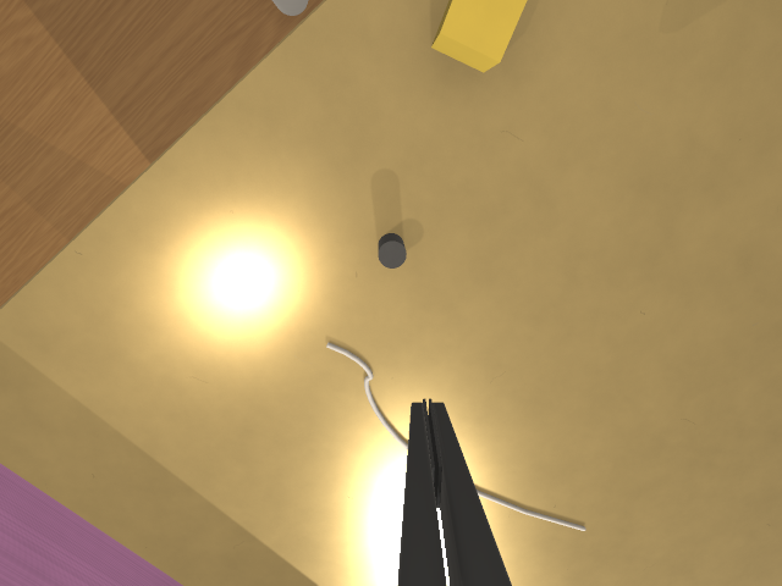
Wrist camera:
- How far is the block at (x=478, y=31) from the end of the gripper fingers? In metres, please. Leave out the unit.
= 0.251
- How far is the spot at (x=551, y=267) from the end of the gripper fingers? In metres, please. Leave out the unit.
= 0.287
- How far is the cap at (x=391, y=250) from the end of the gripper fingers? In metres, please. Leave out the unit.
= 0.218
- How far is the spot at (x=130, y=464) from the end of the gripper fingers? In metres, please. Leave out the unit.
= 0.440
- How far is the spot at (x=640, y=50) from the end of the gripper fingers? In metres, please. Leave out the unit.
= 0.337
